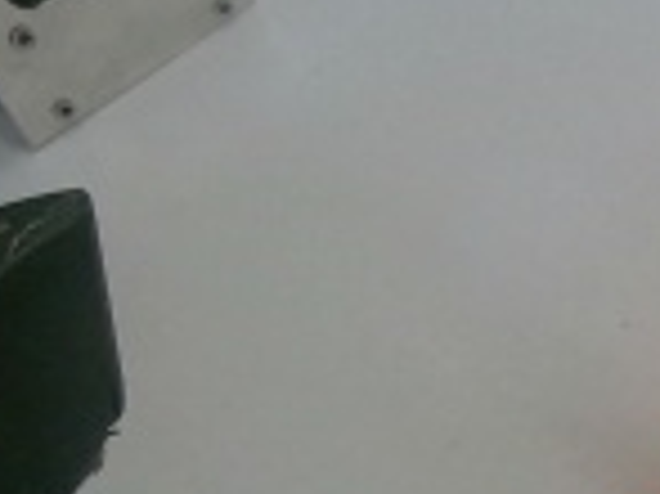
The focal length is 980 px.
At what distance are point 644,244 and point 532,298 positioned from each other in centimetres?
3.5

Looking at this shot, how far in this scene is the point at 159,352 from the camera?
0.28 m

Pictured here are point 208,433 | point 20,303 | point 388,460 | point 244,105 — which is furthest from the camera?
point 244,105

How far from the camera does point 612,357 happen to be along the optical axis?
0.776 ft

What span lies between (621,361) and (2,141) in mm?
238

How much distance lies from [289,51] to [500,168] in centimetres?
10.7

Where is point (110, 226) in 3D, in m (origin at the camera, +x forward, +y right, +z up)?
(0.323, -0.066, 0.006)

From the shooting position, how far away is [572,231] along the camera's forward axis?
26.8 centimetres

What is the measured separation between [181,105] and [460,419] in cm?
17.0

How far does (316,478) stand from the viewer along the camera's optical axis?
0.785 feet

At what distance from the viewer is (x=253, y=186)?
1.043 feet

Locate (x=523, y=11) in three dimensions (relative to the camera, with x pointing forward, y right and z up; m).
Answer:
(0.343, 0.069, 0.085)

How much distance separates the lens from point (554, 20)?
0.33 metres

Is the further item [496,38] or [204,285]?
[496,38]

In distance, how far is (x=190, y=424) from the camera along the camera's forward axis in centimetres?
26.2

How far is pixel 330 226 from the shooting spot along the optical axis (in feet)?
0.97

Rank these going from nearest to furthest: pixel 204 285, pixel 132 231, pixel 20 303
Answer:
1. pixel 20 303
2. pixel 204 285
3. pixel 132 231

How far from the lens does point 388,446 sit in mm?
240

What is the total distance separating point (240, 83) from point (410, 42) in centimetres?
6.2

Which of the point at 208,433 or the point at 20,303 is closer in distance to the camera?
the point at 20,303

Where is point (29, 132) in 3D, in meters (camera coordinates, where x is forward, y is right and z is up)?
(0.356, -0.099, 0.039)

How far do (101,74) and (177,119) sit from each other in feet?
0.11
